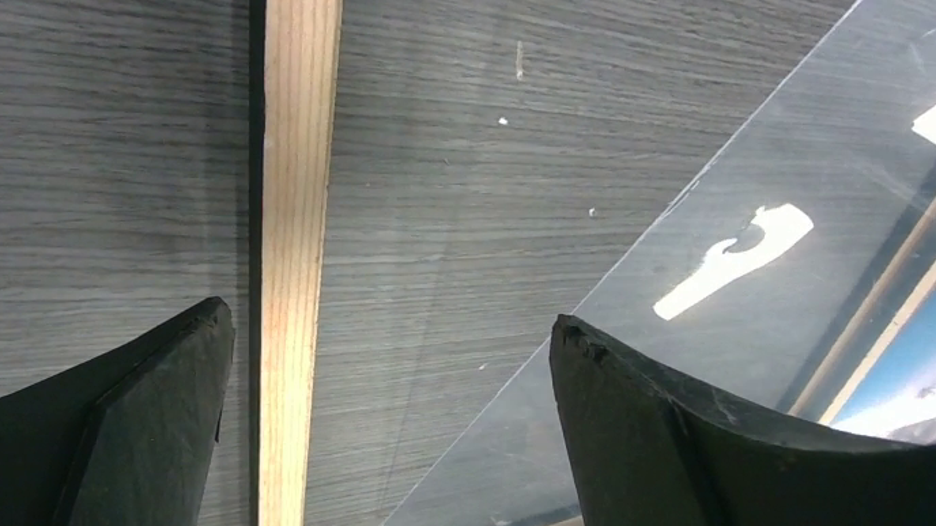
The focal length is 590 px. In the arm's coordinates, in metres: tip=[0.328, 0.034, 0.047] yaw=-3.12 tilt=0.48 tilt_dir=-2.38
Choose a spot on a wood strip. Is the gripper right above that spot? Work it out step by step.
Wood strip: at (298, 84)
Where the gripper would land: (350, 248)
Offset right in the picture ≈ -0.013 m
Offset up in the picture ≈ 0.053 m
Picture right, in the arm's axes = (cos(yaw), sin(yaw)) = (cos(-3.12), sin(-3.12)) = (-1.000, -0.022)
Picture up, in the arm's axes = (-sin(yaw), cos(yaw)) = (0.022, -1.000)
Move = offset right * picture right + offset up * picture up = -0.013 * (-1.000, -0.022) + 0.053 * (0.022, -1.000) = (0.014, -0.053) m
New position = tip + move = (0.328, 0.034) + (0.014, -0.053) = (0.342, -0.019) m
Distance to move = sqrt(0.014^2 + (-0.053)^2) = 0.055 m
Lined up (within 0.02 m)? 0.055 >= 0.02, so no
